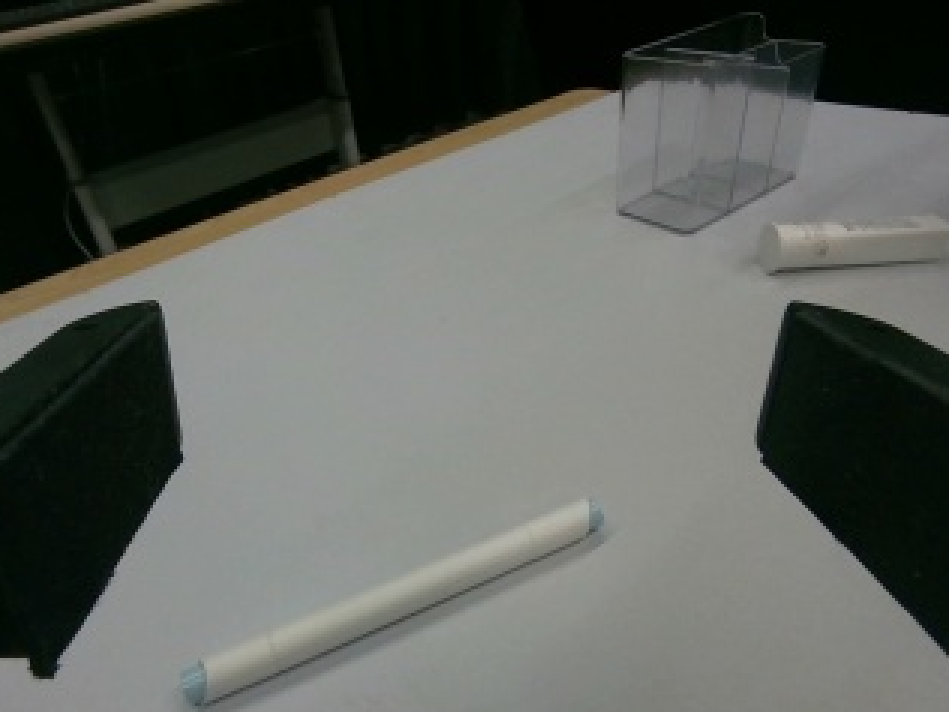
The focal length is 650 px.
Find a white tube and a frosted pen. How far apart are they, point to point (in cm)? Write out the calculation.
White tube: at (899, 238), depth ≈ 34.0 cm
Frosted pen: at (226, 671), depth ≈ 19.8 cm
Gap across the image ≈ 34.8 cm
Depth gap = 34.0 - 19.8 = 14.2 cm
Straight-line distance = sqrt(gap across the image^2 + depth gap^2) = sqrt(34.8^2 + 14.2^2) = 37.6 cm
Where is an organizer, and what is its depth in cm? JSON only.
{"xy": [722, 82], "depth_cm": 36.0}
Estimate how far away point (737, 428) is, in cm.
26.8
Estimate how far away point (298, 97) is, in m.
2.148
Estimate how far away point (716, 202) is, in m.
0.414
